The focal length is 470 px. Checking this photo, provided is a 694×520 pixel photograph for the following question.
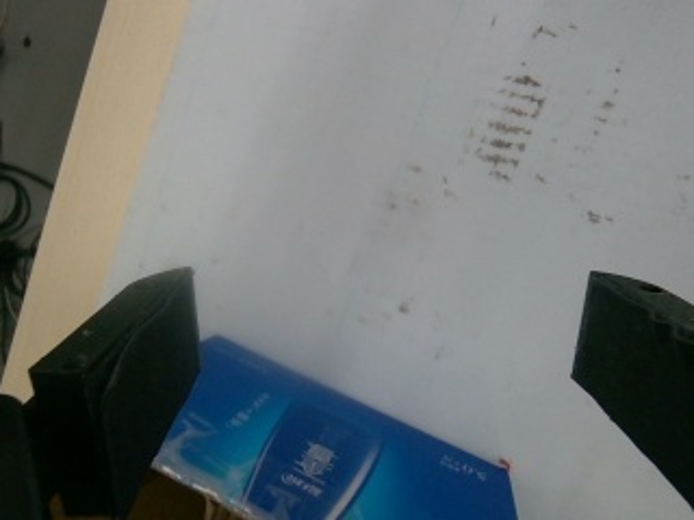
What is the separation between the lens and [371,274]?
35.6cm

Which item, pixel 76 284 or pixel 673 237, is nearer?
pixel 673 237

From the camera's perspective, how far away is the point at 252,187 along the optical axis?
1.216ft

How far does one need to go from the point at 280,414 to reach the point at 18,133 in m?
1.26

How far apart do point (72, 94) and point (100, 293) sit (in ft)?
3.18

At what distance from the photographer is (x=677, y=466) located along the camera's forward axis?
0.07 meters

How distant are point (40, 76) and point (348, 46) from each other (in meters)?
1.15

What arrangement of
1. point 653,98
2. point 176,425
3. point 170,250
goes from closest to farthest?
1. point 176,425
2. point 653,98
3. point 170,250

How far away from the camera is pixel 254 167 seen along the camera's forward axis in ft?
1.21

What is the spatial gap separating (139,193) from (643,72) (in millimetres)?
383

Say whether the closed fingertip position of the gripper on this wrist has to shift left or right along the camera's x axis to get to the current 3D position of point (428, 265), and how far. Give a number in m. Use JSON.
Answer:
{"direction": "right", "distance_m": 0.052}

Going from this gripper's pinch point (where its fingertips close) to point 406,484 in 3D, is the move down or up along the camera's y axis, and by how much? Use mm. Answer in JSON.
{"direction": "down", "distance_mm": 125}

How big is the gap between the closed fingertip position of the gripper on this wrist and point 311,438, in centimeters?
20.0

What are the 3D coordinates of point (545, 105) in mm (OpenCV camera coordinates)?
(136, -106, 324)

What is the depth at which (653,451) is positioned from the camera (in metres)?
0.08

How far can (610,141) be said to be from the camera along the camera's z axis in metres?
0.32

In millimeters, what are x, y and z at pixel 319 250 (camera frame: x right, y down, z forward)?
(-21, -8, 363)

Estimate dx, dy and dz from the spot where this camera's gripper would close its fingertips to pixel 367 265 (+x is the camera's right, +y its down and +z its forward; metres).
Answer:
(0.008, -0.004, 0.242)

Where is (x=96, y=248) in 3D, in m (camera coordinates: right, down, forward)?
(-0.228, -0.011, 0.423)

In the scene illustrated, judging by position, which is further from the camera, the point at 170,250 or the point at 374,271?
the point at 170,250

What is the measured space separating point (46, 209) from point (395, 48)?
1.16 m

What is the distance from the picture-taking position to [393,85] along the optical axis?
343mm

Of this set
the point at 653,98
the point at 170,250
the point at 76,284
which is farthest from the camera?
the point at 76,284

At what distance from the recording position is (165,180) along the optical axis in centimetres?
38.6

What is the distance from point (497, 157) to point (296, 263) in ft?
0.55

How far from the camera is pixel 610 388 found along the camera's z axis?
0.290 ft

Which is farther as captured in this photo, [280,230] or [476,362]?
[280,230]
